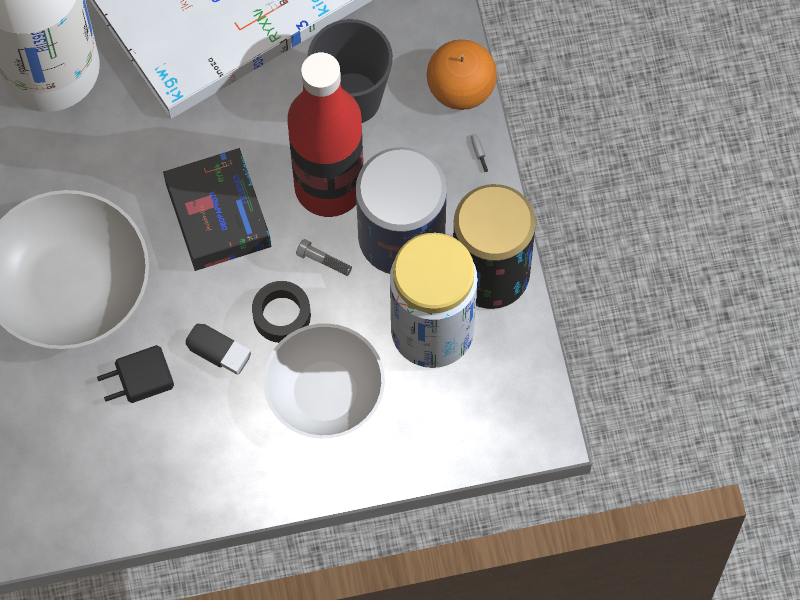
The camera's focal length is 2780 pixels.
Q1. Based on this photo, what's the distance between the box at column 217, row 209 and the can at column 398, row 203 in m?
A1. That's roughly 0.18 metres.

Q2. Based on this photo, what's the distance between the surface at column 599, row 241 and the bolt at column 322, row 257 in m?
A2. That's roughly 0.74 metres.

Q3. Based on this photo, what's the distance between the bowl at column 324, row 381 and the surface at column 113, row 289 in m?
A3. That's roughly 0.20 metres.

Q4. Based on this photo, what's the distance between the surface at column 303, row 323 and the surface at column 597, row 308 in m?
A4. That's roughly 0.74 metres.

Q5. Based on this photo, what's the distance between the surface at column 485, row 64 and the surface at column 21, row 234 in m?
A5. That's roughly 0.42 metres.

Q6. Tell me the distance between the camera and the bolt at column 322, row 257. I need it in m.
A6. Roughly 2.35 metres from the viewpoint.

